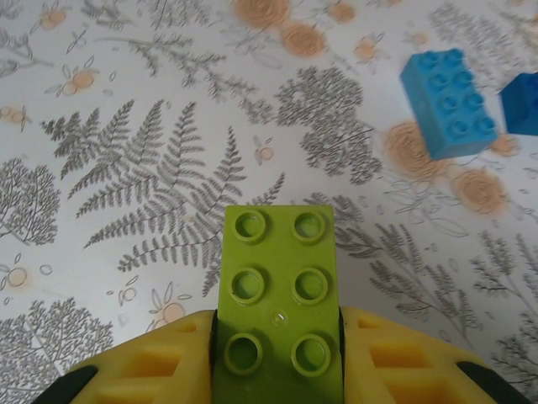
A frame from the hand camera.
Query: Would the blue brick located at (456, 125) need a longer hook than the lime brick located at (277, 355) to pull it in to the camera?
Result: yes
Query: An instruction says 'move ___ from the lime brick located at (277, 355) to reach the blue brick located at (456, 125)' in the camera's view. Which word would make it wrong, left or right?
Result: left
